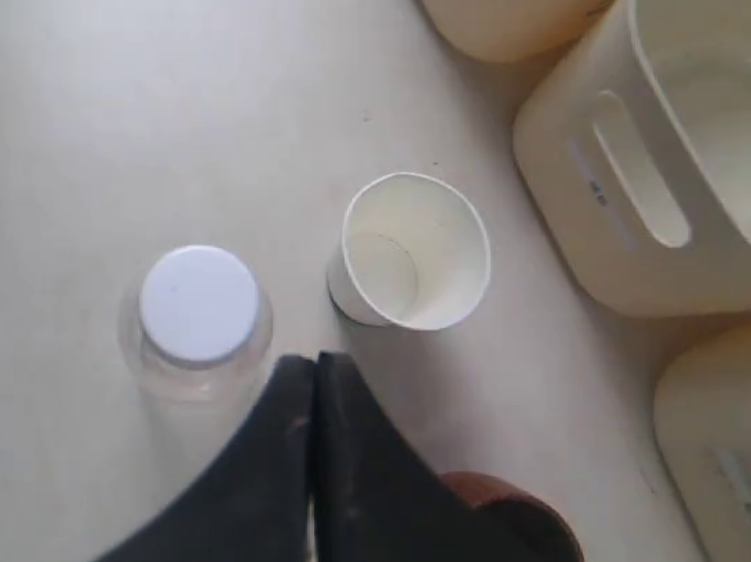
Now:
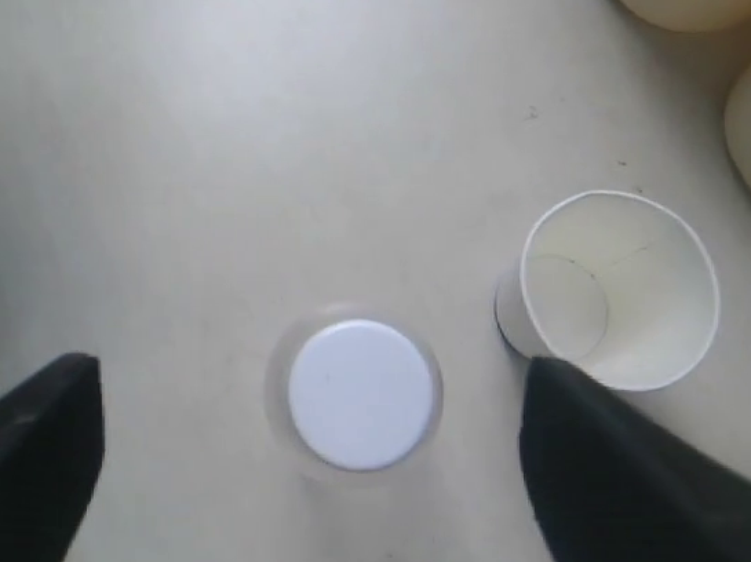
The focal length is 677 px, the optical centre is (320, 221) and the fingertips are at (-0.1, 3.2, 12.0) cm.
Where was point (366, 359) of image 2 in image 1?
[206, 275]
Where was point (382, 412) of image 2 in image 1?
[218, 316]
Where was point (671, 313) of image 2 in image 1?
[459, 274]
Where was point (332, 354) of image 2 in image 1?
[179, 271]
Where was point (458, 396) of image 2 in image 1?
[288, 345]
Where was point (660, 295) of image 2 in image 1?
[453, 261]
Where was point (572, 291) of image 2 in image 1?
[390, 264]
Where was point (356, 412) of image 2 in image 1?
[197, 315]
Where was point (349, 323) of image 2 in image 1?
[192, 247]
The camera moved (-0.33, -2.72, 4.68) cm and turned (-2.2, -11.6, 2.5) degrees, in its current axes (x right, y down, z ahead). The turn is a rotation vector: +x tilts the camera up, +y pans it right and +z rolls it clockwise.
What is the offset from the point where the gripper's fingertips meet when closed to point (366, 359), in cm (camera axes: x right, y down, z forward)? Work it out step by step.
In image 1: (206, 275)
Lens distortion: small
Corrected for the turn = (206, 275) rotated by (2.2, 11.6, -2.5) degrees = (346, 250)
Disparity in y = 250 − 359 = -109 px
Pixels from centre = 250 − 221 = 29 px
Depth = (focal length × move down − pixels from centre × move ahead) ÷ disparity = (677 × (-2.72) − 29 × 4.68) ÷ (-109) = (-1841.44 − 135.72) ÷ (-109) = -1977.16 ÷ (-109) = 18.1 cm
Right of the camera = (x − centre x) × depth ÷ focal length = (366 − 320) × 18.1 ÷ 677 = 1.2 cm
Down from the camera = (y − centre y) × depth ÷ focal length = (359 − 221) × 18.1 ÷ 677 = 3.7 cm
Offset = (right, down, depth) − fingertips = (1.2, 3.7, 18.1) − (-0.1, 3.2, 12.0) = (1.3, 0.5, 6.1) cm
Between the fingers? no
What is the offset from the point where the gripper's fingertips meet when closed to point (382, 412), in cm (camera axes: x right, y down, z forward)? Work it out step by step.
In image 1: (218, 316)
Lens distortion: small
Corrected for the turn = (218, 316) rotated by (2.2, 11.6, -2.5) degrees = (360, 290)
Disparity in y = 290 − 412 = -122 px
Pixels from centre = 290 − 221 = 69 px
Depth = (focal length × move down − pixels from centre × move ahead) ÷ disparity = (677 × (-2.72) − 69 × 4.68) ÷ (-122) = (-1841.44 − 322.92) ÷ (-122) = -2164.36 ÷ (-122) = 17.7 cm
Right of the camera = (x − centre x) × depth ÷ focal length = (382 − 320) × 17.7 ÷ 677 = 1.6 cm
Down from the camera = (y − centre y) × depth ÷ focal length = (412 − 221) × 17.7 ÷ 677 = 5.0 cm
Offset = (right, down, depth) − fingertips = (1.6, 5.0, 17.7) − (-0.1, 3.2, 12.0) = (1.7, 1.8, 5.7) cm
Between the fingers? no
